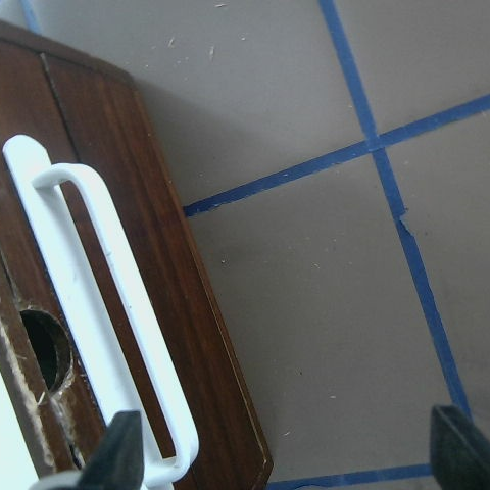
- how far do I still have to push forward to be even with the white handle located at (38, 179)
Tell me briefly.
- Still 3.0 inches.
- How far left or right of the fingertips is the white handle located at (38, 179)? Tell me briefly.
- My estimate is 4.5 inches to the left.
- Looking through the wrist camera, do I go up or down to face the white handle located at (38, 179) head-on? Tell me briefly.
- Should be up.
